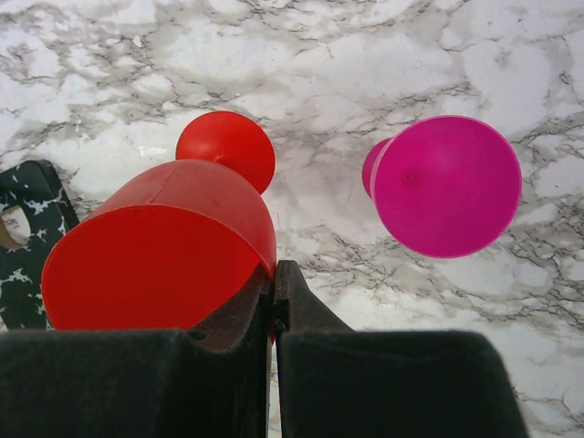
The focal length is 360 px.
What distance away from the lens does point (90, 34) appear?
37.8 cm

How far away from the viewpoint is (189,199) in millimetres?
117

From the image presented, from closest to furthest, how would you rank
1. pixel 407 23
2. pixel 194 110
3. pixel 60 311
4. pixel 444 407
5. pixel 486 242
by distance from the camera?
pixel 444 407
pixel 60 311
pixel 486 242
pixel 407 23
pixel 194 110

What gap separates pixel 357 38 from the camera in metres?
0.350

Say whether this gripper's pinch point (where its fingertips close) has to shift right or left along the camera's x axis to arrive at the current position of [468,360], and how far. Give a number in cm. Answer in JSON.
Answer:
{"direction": "right", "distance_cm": 2.3}

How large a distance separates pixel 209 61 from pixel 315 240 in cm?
21.7

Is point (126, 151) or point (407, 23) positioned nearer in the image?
point (407, 23)

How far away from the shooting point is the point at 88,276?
0.420 ft

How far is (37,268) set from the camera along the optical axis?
1.347ft

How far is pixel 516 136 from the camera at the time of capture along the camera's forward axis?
1.142 feet

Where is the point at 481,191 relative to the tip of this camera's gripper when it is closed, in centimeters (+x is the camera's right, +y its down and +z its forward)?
(11.8, -3.6, 6.2)

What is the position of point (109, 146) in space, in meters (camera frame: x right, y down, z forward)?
(-0.204, -0.082, 0.397)

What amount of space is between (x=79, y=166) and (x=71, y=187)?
27 mm

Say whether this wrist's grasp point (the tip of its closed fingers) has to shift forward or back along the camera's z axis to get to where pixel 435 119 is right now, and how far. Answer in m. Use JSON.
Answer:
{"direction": "forward", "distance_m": 0.051}

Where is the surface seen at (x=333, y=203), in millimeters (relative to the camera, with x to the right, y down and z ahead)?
(42, -18, 380)

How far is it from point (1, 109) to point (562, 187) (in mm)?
608

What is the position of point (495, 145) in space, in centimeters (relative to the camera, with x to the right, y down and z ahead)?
(11.4, -4.3, 20.2)

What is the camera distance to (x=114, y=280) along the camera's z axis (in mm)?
136

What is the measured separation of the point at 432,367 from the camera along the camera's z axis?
0.032 metres

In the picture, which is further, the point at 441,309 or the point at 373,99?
the point at 441,309

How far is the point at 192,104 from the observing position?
0.379m

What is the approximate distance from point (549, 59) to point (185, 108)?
360 mm

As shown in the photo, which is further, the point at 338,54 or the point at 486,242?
the point at 338,54

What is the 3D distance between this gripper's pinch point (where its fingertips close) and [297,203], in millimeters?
238

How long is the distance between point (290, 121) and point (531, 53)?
9.33 inches

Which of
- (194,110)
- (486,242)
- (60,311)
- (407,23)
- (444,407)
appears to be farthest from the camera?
(194,110)
